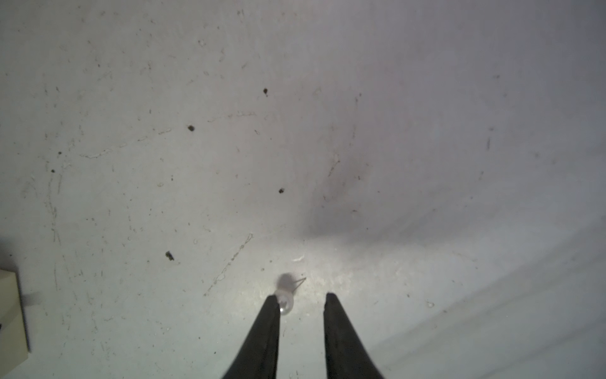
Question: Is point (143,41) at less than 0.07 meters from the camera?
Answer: No

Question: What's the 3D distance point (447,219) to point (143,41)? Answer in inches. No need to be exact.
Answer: It comes to 8 inches.

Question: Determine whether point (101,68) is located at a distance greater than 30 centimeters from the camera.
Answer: No

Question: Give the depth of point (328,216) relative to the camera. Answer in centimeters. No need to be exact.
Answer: About 12 centimeters.

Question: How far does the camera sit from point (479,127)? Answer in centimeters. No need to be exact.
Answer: Point (479,127) sits about 10 centimeters away.

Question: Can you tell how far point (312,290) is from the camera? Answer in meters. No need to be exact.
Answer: Approximately 0.13 meters.

